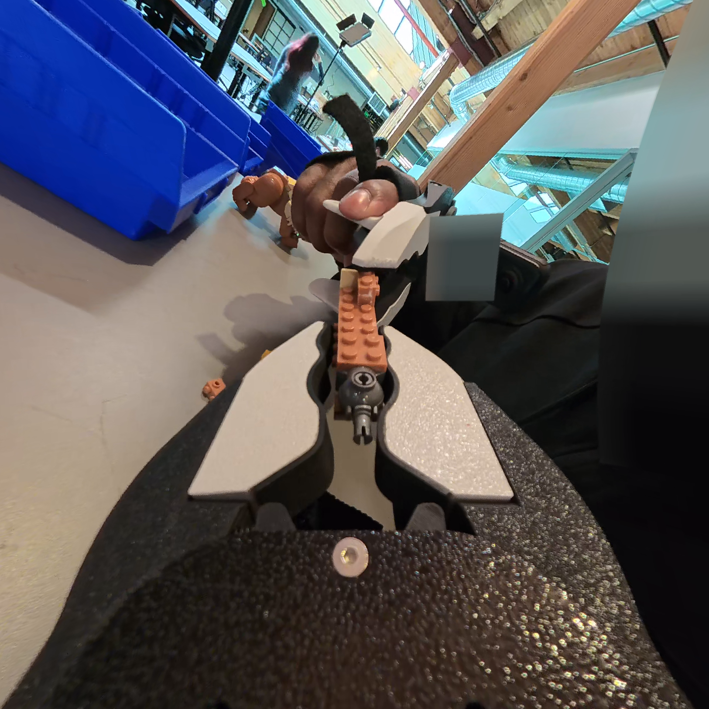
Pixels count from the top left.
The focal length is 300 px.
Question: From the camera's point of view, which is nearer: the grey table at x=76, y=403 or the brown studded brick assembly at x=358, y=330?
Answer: the brown studded brick assembly

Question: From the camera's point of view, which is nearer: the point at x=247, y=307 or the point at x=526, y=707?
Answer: the point at x=526, y=707

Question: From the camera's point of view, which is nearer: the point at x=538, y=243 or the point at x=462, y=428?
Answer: the point at x=462, y=428

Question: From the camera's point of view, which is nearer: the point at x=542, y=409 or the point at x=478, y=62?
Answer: the point at x=542, y=409

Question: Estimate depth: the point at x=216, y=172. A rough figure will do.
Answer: 12in

